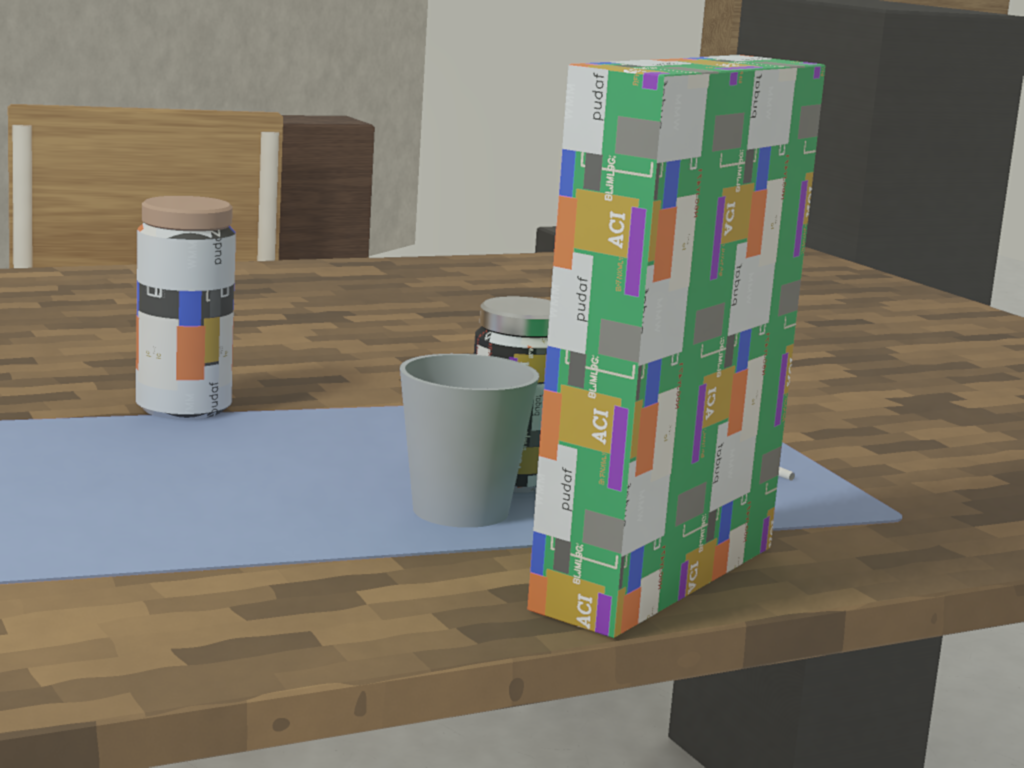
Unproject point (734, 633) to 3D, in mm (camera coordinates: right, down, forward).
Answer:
(121, 136, 930)

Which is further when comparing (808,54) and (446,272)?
(808,54)

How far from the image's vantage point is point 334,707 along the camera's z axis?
2.708ft

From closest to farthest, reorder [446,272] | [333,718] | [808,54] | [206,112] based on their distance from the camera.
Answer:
1. [333,718]
2. [446,272]
3. [808,54]
4. [206,112]

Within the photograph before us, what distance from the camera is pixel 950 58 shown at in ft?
6.884

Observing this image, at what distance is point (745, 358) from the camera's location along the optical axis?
0.959 meters

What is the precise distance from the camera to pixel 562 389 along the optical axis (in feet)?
2.904

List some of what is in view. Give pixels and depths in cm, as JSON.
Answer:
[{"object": "box", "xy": [669, 328], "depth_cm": 87.6}]

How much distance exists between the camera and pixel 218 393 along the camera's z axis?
122.4 cm

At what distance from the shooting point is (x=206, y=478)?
1.099 metres

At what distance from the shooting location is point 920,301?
5.973ft

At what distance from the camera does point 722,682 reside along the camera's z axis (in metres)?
2.432

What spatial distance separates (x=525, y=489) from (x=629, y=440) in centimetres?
25.2

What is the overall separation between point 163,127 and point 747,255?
188.9 cm

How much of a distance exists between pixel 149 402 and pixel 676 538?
1.490 ft

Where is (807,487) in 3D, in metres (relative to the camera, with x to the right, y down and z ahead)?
(0.202, 0.071, 1.167)

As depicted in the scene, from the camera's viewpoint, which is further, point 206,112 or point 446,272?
point 206,112

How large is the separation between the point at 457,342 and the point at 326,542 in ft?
1.712
